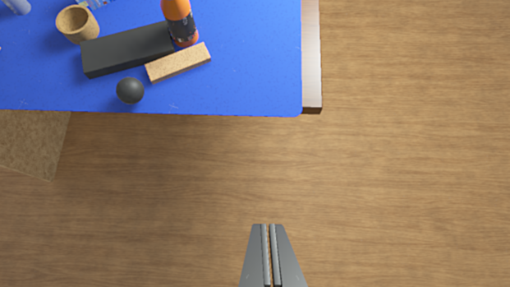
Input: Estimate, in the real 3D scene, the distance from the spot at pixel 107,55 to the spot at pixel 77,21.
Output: 4.6 inches
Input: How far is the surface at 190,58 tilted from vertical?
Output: 90°
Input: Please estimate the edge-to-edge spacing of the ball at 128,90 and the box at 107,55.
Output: 1.3 inches
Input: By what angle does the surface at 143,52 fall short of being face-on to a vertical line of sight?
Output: 1°
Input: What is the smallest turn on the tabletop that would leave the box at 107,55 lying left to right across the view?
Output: 17°
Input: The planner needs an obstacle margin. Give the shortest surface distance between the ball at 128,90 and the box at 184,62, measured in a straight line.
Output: 0.6 inches
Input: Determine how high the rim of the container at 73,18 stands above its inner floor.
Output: 1.3 inches
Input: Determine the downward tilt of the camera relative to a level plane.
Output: 71°
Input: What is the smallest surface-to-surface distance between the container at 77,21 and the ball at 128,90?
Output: 4.7 inches
